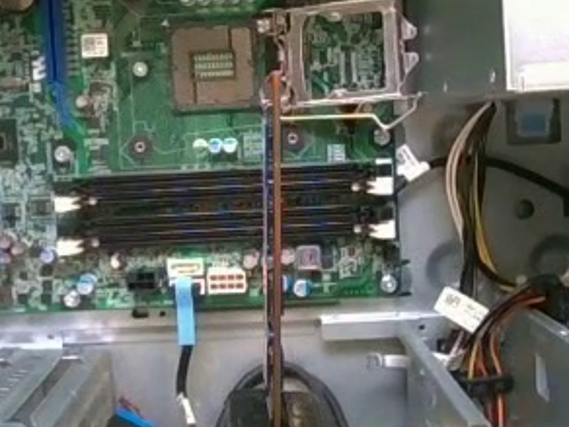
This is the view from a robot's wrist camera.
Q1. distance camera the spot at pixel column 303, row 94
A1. Maybe 36.8 cm.

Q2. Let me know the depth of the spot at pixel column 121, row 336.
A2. Its depth is about 39.7 cm.

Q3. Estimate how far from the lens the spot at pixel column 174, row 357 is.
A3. Roughly 39.7 cm.

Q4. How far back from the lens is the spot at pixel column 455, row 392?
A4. The camera is 28.6 cm from the spot at pixel column 455, row 392.

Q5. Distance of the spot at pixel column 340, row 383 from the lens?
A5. It's roughly 40.4 cm from the lens.

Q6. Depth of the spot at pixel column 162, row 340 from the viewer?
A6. Roughly 39.7 cm from the viewpoint.

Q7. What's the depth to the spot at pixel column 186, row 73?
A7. It's roughly 37.0 cm from the lens.

